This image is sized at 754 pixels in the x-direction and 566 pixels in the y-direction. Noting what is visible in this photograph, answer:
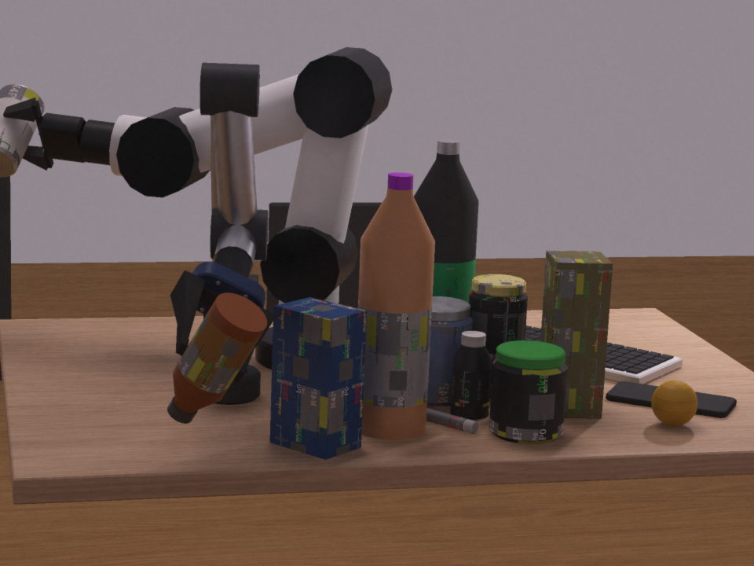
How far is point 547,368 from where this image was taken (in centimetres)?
208.1

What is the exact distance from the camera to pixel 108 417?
2.138 metres

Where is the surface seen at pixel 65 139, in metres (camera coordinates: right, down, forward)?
(-0.422, -0.194, 2.392)

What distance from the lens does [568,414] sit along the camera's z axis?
220.7cm

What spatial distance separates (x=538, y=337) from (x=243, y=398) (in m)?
0.512

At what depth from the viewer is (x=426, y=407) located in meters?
2.121

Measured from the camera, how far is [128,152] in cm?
234.4

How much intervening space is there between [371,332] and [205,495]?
27.9cm

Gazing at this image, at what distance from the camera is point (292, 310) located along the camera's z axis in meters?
2.013

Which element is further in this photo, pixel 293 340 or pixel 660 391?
pixel 660 391

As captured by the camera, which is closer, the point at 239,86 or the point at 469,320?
the point at 239,86

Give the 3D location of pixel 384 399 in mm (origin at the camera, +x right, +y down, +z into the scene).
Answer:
(9, 138, 2085)

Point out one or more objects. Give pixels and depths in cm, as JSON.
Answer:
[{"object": "ball", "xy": [674, 402], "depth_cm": 216.4}, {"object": "jar", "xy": [528, 392], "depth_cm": 208.1}]

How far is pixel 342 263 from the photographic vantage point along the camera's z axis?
7.672 feet

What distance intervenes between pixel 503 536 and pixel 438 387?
1.888 metres

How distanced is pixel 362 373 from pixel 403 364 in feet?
0.199

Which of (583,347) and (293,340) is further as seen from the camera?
(583,347)

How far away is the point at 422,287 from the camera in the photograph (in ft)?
6.781
